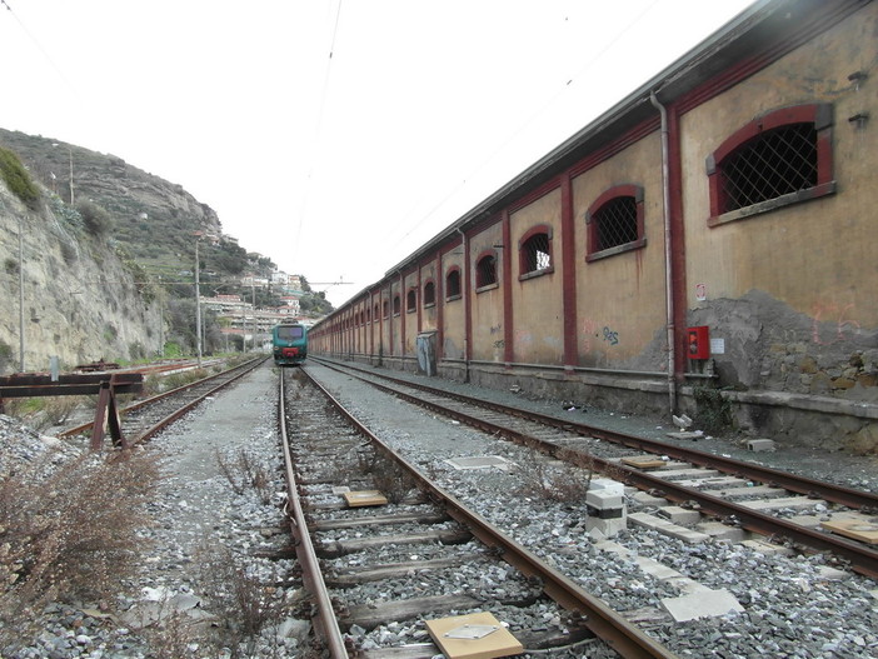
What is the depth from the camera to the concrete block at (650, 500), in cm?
533.2
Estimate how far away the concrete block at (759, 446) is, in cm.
762.5
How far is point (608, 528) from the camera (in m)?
4.523
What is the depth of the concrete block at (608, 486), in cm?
470.7
